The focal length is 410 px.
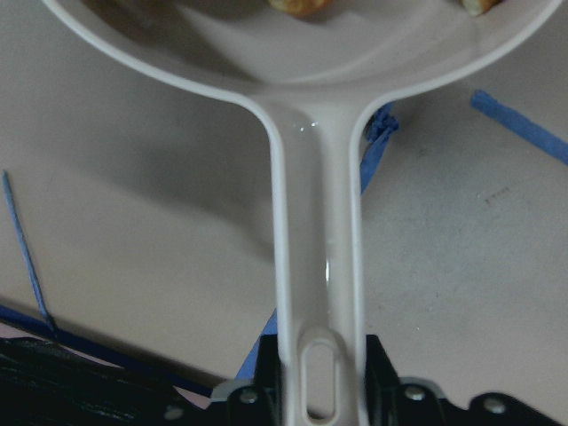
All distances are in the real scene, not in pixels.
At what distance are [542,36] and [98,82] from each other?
0.23 m

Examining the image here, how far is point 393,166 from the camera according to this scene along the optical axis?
9.11 inches

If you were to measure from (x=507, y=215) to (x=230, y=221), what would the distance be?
163 millimetres

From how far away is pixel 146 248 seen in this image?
24.2 cm

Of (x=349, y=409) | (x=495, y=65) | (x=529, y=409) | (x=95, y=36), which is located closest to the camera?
(x=529, y=409)

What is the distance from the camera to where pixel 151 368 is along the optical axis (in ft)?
0.87

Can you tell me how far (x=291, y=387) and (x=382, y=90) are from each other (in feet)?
0.36

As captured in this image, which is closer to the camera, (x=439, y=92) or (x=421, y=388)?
(x=421, y=388)

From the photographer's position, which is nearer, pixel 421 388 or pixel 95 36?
pixel 421 388

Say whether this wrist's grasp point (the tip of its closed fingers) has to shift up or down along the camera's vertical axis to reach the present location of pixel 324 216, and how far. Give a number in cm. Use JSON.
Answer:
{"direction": "up", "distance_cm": 5.7}

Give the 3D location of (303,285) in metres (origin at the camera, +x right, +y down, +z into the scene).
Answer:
(0.006, 0.024, 0.140)

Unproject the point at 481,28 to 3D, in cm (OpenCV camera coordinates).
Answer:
(8.5, -8.1, 18.0)

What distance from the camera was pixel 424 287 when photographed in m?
0.26

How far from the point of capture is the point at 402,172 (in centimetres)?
23.3

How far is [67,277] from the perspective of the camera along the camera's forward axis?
24.6 centimetres

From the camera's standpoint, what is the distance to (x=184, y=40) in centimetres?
18.6

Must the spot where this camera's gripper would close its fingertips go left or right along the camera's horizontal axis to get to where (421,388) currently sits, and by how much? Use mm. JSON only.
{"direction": "right", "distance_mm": 25}

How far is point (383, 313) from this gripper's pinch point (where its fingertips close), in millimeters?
112

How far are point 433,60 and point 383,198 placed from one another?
0.08 meters

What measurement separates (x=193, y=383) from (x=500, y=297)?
0.21 meters

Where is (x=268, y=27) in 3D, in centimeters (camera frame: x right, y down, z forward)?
(-0.8, -8.6, 18.9)

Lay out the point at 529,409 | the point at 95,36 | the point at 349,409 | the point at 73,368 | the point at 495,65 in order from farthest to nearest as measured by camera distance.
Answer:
the point at 73,368
the point at 495,65
the point at 95,36
the point at 349,409
the point at 529,409

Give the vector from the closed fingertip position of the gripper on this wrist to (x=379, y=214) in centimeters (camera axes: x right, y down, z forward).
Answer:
(4.2, -5.8, 8.0)

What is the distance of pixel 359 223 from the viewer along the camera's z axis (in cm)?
16.1

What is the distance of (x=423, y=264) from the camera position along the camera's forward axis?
0.25 m

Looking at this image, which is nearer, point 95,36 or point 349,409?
point 349,409

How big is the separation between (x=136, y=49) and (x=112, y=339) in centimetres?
17.8
